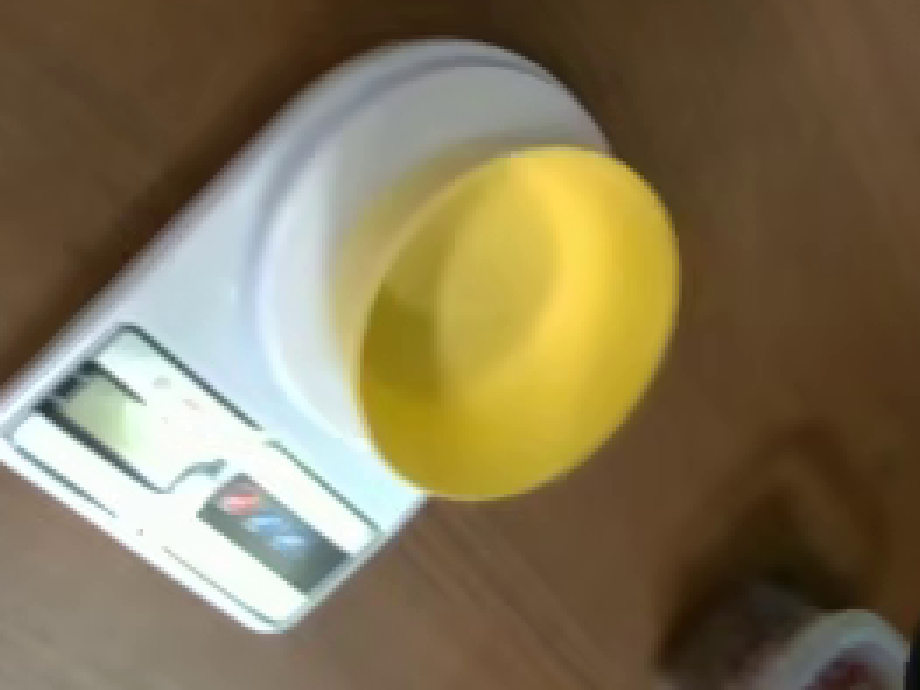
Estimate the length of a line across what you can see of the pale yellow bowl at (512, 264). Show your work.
Physical span ≈ 10.9 cm
Edge pixels: (356, 355), (675, 291)
Span in pixels = √((675 - 356)² + (355 - 291)²) = 325 px
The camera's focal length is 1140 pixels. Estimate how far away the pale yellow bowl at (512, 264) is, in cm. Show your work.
Distance = focal length · physical span / span in pixels = 1140 · 10.9 / 325 = 38.2 cm
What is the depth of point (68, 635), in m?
0.414
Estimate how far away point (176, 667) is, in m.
0.439
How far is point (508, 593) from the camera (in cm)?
51.2
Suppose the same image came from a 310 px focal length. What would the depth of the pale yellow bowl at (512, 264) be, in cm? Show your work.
Distance = focal length · physical span / span in pixels = 310 · 10.9 / 325 = 10.4 cm
